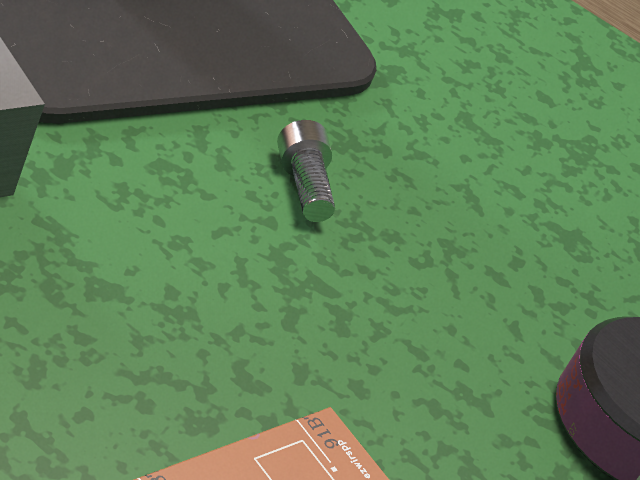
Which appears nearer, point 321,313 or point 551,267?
point 321,313

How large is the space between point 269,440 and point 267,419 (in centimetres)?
9.4

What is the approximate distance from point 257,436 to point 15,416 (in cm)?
10.9

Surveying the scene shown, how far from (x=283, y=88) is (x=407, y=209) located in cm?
8.8

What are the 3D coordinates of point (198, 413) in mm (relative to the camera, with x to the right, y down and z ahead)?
(-51, 72, 823)

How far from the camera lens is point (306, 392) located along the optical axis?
0.854 m

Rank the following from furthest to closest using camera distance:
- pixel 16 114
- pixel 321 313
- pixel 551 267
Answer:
pixel 551 267 → pixel 321 313 → pixel 16 114

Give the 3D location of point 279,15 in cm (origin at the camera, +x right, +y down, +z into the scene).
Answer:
(-2.1, -11.8, 103.2)

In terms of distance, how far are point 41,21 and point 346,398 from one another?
0.249m

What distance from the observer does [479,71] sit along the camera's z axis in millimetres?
1078

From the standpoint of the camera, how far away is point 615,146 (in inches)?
42.24

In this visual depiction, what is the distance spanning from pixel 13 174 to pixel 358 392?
0.180 meters

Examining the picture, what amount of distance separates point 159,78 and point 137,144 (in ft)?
0.140

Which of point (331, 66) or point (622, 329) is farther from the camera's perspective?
point (331, 66)

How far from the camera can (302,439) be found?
2.450 ft

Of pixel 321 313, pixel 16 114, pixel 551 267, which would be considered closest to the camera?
pixel 16 114

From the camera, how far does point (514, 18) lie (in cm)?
113.0

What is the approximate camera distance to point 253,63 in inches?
39.13

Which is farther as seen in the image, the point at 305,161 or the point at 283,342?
the point at 305,161

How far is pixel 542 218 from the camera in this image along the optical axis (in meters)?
1.003

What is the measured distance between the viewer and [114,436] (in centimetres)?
79.8

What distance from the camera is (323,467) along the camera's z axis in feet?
2.429

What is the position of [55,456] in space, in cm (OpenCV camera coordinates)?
(-10.5, 8.6, 77.9)
